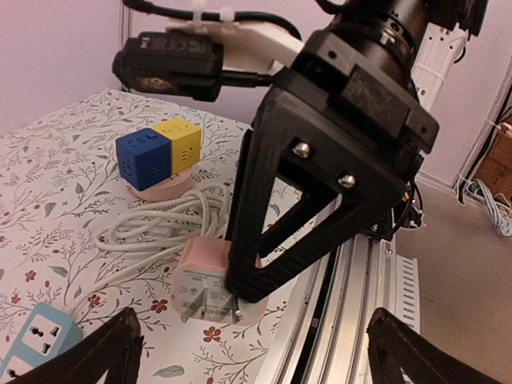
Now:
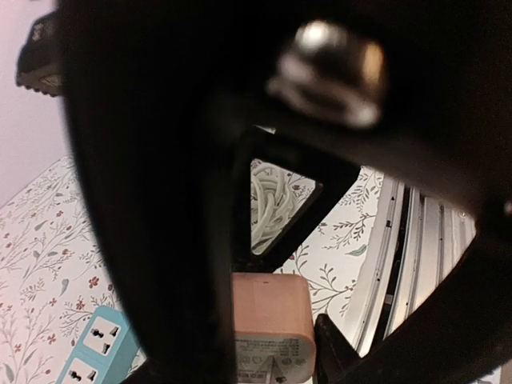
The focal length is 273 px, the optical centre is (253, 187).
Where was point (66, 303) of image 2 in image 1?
[0, 295]
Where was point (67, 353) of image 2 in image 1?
[4, 350]
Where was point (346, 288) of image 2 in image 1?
[278, 308]
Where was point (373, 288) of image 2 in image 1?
[301, 310]
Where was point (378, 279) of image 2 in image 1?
[306, 302]
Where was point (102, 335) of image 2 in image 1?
[41, 334]
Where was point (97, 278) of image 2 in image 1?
[34, 272]
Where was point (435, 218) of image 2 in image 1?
[363, 252]
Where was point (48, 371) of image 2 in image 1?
out of view
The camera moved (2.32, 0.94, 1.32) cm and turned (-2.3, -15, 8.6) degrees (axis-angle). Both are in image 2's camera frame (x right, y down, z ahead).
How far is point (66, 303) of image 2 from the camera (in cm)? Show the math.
Match in image 1: (0, 295)
Lens distortion: too large to triangulate
Depth by eye ≈ 26.3 cm
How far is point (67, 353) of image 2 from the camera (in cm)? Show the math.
Match in image 1: (4, 350)
Lens distortion: too large to triangulate
Depth by eye ≈ 21.2 cm
